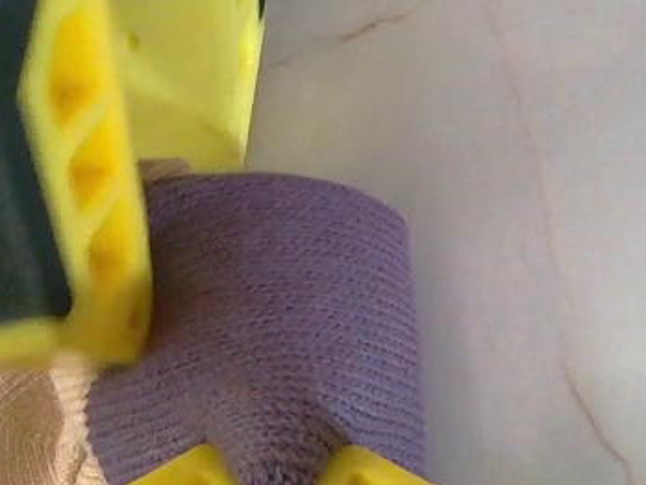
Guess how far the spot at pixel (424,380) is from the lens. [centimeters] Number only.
13.0
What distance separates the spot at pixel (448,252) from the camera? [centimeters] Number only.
13.4
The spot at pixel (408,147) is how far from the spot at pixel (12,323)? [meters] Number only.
0.089
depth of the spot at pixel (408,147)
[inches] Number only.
5.6
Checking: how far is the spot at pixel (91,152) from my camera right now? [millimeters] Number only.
77
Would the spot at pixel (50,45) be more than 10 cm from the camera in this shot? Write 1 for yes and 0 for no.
0
